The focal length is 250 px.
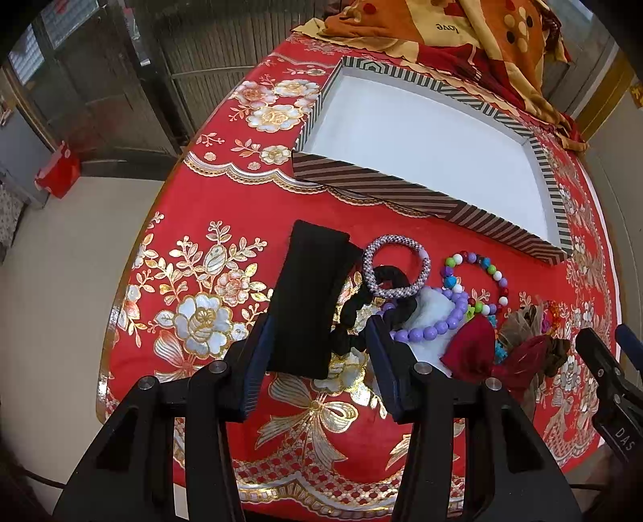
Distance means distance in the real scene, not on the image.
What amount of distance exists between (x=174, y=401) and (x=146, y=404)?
0.036 feet

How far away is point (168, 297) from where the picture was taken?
17.9 centimetres

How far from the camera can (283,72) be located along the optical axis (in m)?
0.293

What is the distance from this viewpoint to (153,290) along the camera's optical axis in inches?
6.97

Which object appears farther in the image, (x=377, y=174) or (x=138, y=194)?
(x=138, y=194)

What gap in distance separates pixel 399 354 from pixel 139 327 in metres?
0.201

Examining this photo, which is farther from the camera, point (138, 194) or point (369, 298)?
point (138, 194)

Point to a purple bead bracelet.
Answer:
(434,329)

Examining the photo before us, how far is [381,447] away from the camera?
147 mm

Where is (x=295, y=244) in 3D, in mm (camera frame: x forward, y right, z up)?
(169, -15, 13)

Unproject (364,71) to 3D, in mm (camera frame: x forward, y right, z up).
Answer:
(276, 67, 278)

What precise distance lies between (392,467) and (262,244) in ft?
0.705

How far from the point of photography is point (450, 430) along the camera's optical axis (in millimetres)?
49

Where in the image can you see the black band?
(310, 297)

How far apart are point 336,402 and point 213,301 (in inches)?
4.79

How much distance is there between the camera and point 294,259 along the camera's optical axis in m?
0.165

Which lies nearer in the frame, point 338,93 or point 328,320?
point 328,320

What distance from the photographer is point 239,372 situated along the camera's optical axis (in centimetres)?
7.8

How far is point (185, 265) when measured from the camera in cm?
18.9
